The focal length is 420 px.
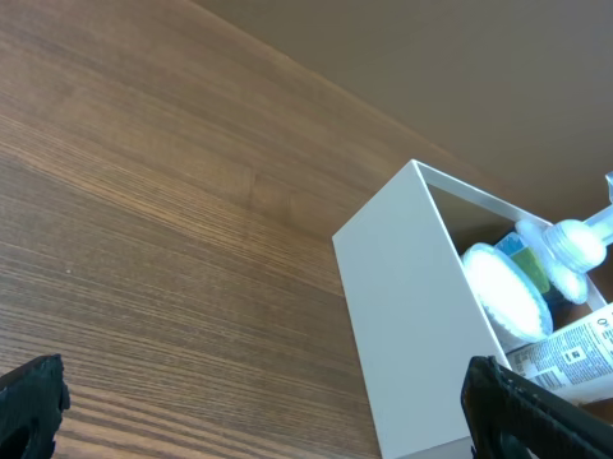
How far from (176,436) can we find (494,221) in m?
0.308

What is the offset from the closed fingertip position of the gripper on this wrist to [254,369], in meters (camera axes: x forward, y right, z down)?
(0.157, -0.022, 0.052)

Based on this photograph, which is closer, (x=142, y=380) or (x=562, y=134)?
(x=142, y=380)

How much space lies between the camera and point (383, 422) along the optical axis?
0.273 m

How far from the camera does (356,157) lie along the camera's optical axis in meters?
0.502

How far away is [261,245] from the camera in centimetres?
31.9

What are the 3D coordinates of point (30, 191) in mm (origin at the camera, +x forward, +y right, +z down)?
(233, -166, -23)

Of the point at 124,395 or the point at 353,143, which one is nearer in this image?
the point at 124,395

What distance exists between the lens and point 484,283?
0.307 metres

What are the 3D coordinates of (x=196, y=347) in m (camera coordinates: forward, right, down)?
(0.237, -0.065, 0.069)

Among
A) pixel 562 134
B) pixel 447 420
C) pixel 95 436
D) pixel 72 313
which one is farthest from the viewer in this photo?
pixel 562 134

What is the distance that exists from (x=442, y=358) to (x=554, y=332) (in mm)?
150

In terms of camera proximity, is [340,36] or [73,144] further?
[340,36]

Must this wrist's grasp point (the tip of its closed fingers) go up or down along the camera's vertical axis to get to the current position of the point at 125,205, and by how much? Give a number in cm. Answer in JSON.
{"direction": "up", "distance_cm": 5.0}

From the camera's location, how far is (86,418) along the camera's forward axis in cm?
18.3

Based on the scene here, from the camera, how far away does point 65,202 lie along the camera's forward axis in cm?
24.3

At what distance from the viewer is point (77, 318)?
20.7cm

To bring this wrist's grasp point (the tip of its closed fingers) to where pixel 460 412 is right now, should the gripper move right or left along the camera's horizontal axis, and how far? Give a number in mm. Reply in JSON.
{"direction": "right", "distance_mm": 93}

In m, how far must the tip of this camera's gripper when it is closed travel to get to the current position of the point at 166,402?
0.142

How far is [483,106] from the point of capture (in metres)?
0.636

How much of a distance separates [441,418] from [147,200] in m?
0.229

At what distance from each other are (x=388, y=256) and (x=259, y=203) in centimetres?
11.5

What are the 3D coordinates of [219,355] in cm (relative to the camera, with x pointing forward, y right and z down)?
(24.3, -5.2, 7.5)

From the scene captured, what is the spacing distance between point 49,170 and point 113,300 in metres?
0.099

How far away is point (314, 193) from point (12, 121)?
25.4cm

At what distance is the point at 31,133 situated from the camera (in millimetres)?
258

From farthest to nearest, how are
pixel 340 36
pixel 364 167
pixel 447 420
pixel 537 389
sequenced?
1. pixel 340 36
2. pixel 364 167
3. pixel 447 420
4. pixel 537 389
